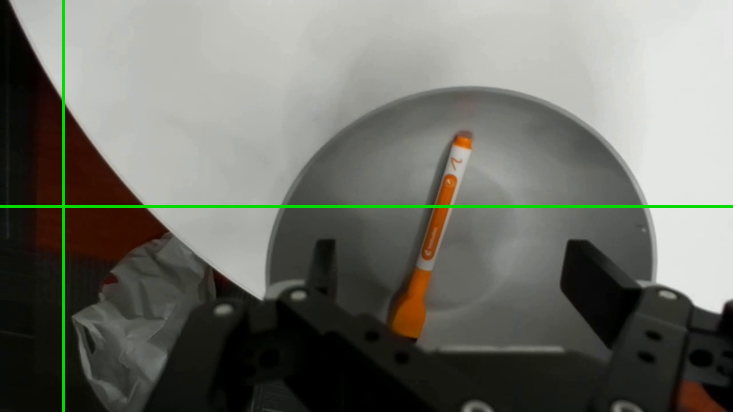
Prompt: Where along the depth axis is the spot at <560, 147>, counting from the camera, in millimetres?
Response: About 205 millimetres from the camera.

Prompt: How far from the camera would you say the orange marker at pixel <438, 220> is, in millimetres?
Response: I'd say 225 millimetres.

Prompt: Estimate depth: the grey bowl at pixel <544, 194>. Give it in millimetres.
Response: 230 millimetres from the camera.

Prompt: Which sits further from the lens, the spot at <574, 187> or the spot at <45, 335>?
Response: My answer is the spot at <45, 335>.

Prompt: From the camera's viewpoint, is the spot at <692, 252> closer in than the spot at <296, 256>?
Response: No

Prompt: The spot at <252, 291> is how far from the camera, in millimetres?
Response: About 252 millimetres.

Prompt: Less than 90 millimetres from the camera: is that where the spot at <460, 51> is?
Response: No

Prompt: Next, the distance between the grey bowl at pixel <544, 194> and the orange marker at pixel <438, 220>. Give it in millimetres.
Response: Roughly 61 millimetres in a straight line.

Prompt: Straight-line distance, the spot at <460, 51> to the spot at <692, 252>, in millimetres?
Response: Close to 183 millimetres.

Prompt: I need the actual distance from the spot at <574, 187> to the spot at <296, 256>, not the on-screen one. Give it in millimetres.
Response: About 145 millimetres, straight-line.

